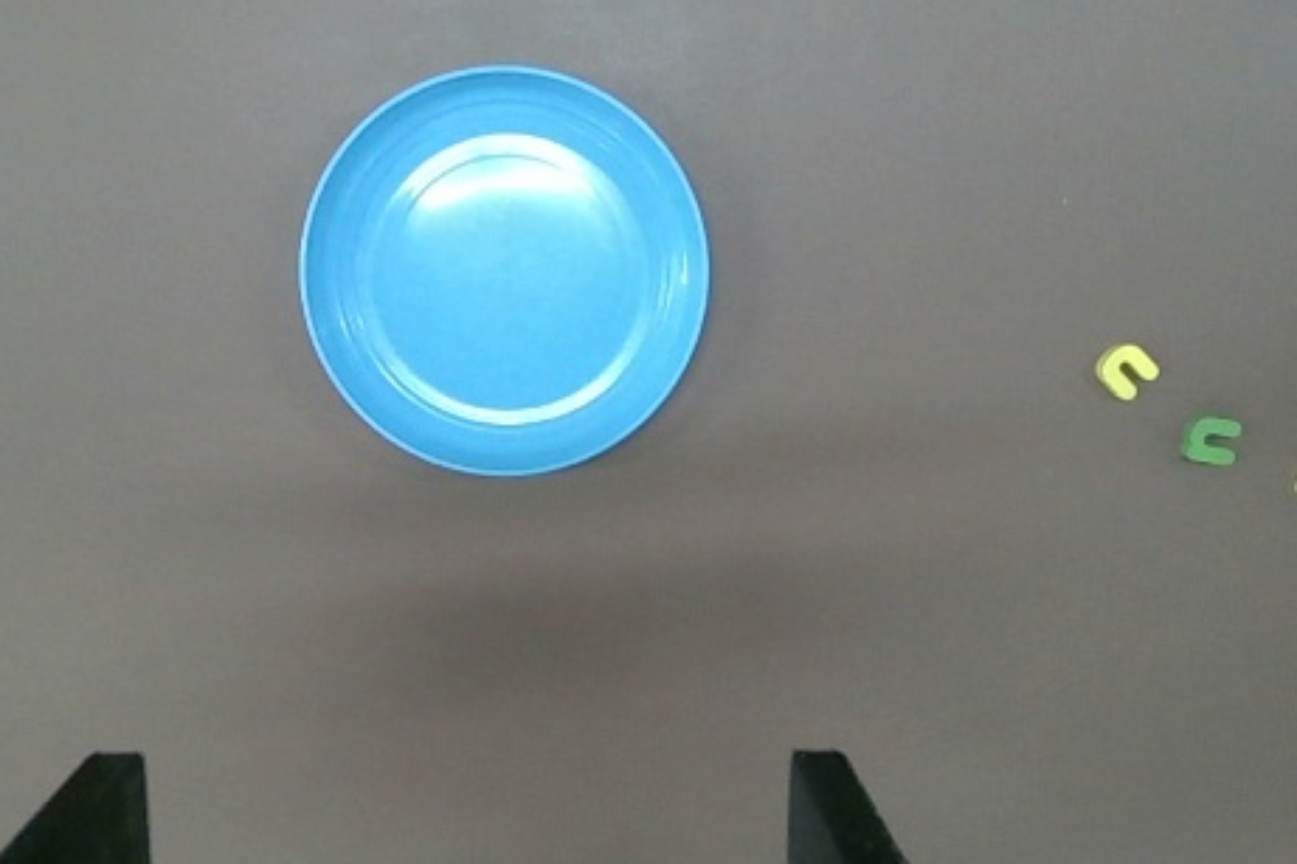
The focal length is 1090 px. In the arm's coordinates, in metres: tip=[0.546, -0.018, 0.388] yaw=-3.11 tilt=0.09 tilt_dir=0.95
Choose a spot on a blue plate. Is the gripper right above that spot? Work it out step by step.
Blue plate: pixel (505, 246)
Where the gripper would land: (560, 367)
Offset right in the image ≈ -0.026 m
Offset up in the image ≈ 0.061 m
Image right, in the arm's axes = (cos(yaw), sin(yaw)) = (cos(-3.11), sin(-3.11)) = (-1.000, -0.032)
Image up, in the arm's axes = (-sin(yaw), cos(yaw)) = (0.032, -1.000)
Move = offset right × image right + offset up × image up = -0.026 × (-1.000, -0.032) + 0.061 × (0.032, -1.000) = (0.028, -0.060) m
New position = tip + move = (0.546, -0.018) + (0.028, -0.060) = (0.574, -0.078) m
Length of the move = √(0.028² + (-0.060)²) = 0.066 m
Lined up (within 0.02 m)? 0.066 ≥ 0.02, so no
